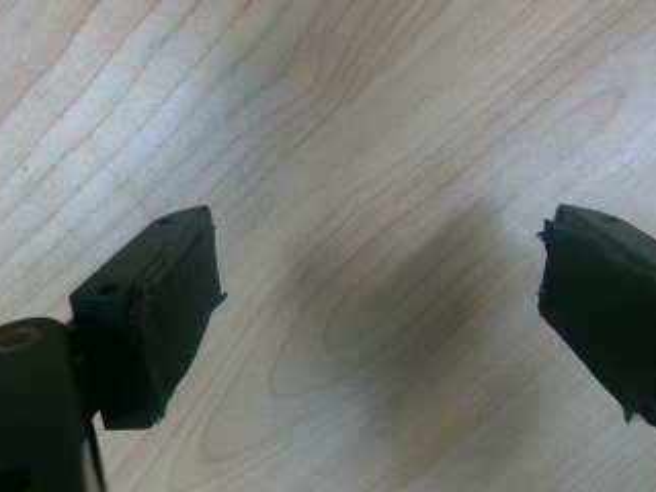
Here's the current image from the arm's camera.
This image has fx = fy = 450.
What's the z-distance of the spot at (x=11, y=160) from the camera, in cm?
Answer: 13.3
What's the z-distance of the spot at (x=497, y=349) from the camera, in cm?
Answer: 12.3
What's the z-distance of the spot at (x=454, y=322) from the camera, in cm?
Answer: 12.3
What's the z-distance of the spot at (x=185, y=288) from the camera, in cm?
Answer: 8.8
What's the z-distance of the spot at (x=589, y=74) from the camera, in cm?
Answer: 11.4
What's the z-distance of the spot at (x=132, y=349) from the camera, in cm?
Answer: 7.1
